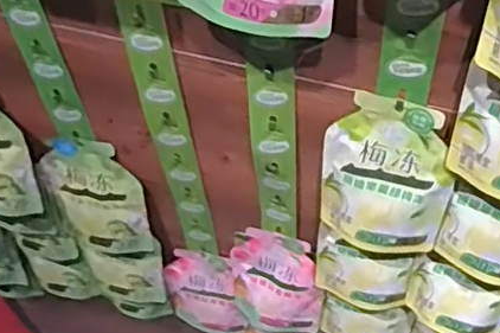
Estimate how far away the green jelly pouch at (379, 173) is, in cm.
68.3
